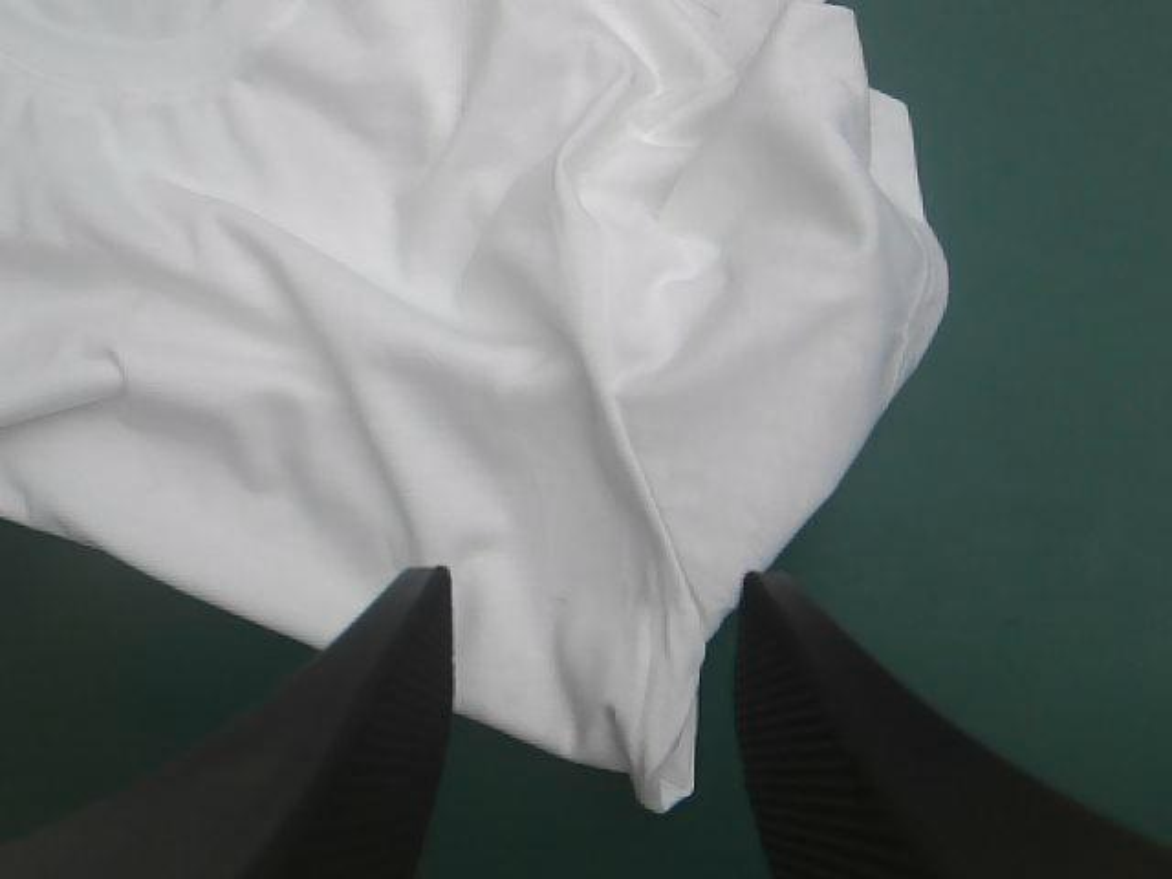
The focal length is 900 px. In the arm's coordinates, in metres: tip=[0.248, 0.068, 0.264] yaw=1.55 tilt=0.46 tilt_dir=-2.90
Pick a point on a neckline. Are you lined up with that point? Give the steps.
Neckline: pixel (92, 63)
Going straight down, the gripper lands at: (650, 542)
Gap right in the image ≈ -0.208 m
Gap up in the image ≈ 0.167 m
Image right, in the arm's axes = (cos(yaw), sin(yaw)) = (cos(1.55), sin(1.55)) = (0.021, 1.000)
Image up, in the arm's axes = (-sin(yaw), cos(yaw)) = (-1.000, 0.021)
Move = gap right * image right + gap up * image up = -0.208 * (0.021, 1.000) + 0.167 * (-1.000, 0.021) = (-0.171, -0.204) m
New position = tip + move = (0.248, 0.068) + (-0.171, -0.204) = (0.077, -0.136) m
Distance to move = sqrt((-0.171)^2 + (-0.204)^2) = 0.266 m
Lined up (within 0.02 m)? 0.266 >= 0.02, so no
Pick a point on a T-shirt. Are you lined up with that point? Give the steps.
T-shirt: pixel (539, 297)
Going straight down, the gripper lands at: (650, 542)
Gap right in the image ≈ -0.040 m
Gap up in the image ≈ 0.079 m
Image right, in the arm's axes = (cos(yaw), sin(yaw)) = (cos(1.55), sin(1.55)) = (0.021, 1.000)
Image up, in the arm's axes = (-sin(yaw), cos(yaw)) = (-1.000, 0.021)
Move = gap right * image right + gap up * image up = -0.040 * (0.021, 1.000) + 0.079 * (-1.000, 0.021) = (-0.080, -0.038) m
New position = tip + move = (0.248, 0.068) + (-0.080, -0.038) = (0.168, 0.030) m
Distance to move = sqrt((-0.080)^2 + (-0.038)^2) = 0.089 m
Lined up (within 0.02 m)? 0.089 >= 0.02, so no
